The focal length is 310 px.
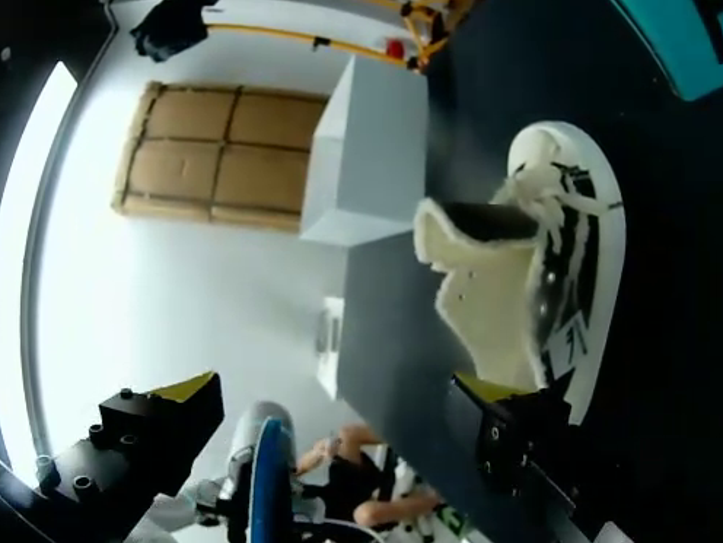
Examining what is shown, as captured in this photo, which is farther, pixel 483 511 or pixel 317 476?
pixel 317 476

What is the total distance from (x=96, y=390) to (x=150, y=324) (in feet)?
1.945

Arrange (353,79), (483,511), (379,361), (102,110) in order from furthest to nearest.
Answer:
(102,110)
(379,361)
(353,79)
(483,511)

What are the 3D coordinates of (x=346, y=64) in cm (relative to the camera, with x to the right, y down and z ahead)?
(-7.5, -135.8, 171.1)

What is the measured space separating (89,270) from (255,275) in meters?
1.011

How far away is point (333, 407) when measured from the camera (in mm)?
1668

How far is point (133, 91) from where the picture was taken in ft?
4.312

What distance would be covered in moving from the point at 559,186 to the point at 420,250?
4.12 inches

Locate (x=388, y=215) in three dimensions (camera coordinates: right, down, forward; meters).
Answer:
(0.040, -0.082, 0.450)

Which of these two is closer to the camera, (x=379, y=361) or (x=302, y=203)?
(x=379, y=361)

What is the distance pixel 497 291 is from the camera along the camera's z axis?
0.699 ft

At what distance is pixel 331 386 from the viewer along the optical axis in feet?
4.443

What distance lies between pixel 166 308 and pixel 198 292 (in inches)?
8.14

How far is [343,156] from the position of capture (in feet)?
1.392

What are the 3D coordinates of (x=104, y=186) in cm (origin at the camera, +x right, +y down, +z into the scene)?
(-146.7, -49.8, 127.1)

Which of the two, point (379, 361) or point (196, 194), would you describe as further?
point (196, 194)

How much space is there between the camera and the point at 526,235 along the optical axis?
154mm

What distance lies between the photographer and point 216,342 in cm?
147.5

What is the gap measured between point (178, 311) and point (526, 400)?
168.4 cm

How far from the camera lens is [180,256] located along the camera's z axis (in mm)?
1429

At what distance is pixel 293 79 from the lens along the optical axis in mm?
1621

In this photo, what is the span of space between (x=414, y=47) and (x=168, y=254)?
2197 millimetres

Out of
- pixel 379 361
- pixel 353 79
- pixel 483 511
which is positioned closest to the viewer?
pixel 483 511
